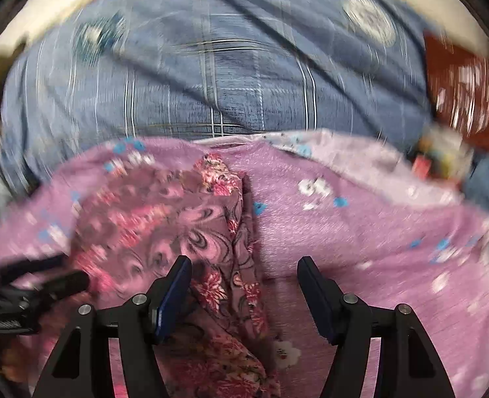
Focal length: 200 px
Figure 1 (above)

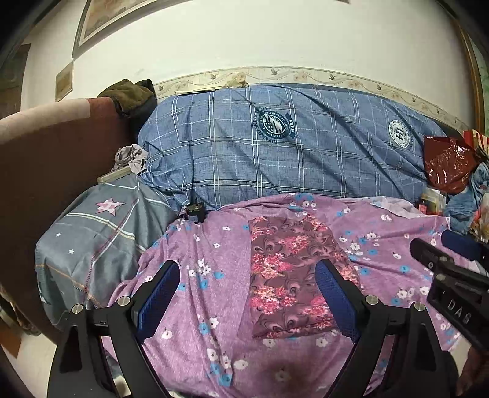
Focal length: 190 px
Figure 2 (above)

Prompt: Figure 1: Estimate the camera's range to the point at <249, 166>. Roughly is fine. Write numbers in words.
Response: twenty-five centimetres

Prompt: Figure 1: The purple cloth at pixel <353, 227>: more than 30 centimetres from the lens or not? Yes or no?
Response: no

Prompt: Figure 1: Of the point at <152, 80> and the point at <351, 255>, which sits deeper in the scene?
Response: the point at <152, 80>

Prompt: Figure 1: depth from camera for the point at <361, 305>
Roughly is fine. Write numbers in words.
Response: seven centimetres

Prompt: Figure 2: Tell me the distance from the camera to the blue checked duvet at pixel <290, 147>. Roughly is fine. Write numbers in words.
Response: seventy-two centimetres

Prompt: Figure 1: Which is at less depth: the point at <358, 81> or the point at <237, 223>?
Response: the point at <237, 223>

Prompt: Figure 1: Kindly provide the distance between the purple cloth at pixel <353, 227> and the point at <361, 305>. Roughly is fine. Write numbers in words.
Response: twelve centimetres

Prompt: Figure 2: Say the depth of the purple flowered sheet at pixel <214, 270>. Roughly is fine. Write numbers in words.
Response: forty-five centimetres

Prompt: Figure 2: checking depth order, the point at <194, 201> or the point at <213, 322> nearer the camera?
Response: the point at <213, 322>

